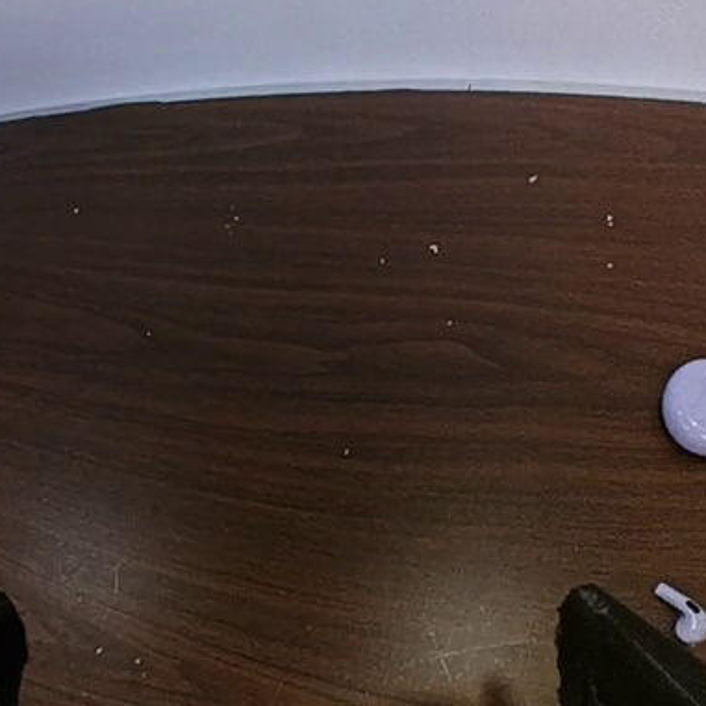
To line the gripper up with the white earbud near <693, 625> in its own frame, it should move 17.6 cm right and 12.4 cm down.
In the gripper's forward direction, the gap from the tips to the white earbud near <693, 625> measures 7.1 cm.
